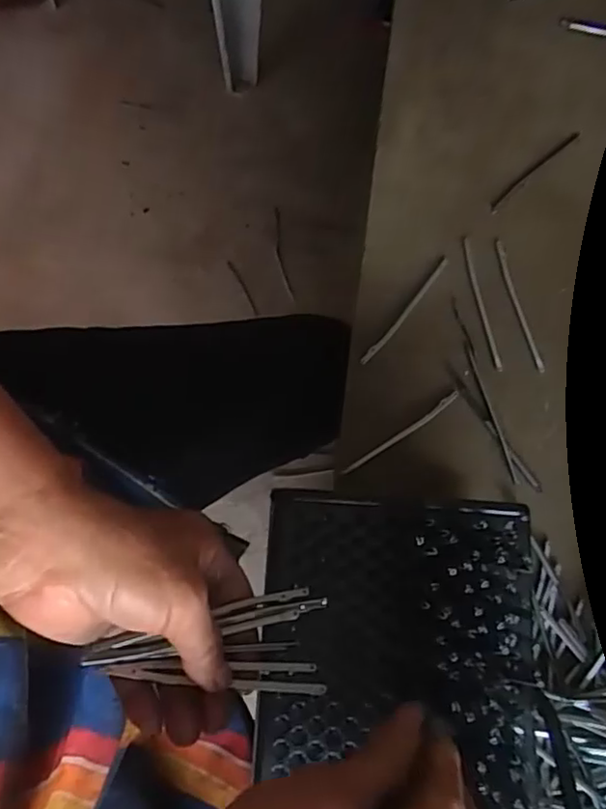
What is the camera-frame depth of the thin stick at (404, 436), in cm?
46.0
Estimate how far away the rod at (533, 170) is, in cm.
51.6
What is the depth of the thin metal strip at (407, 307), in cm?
47.7
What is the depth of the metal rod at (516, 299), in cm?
48.3
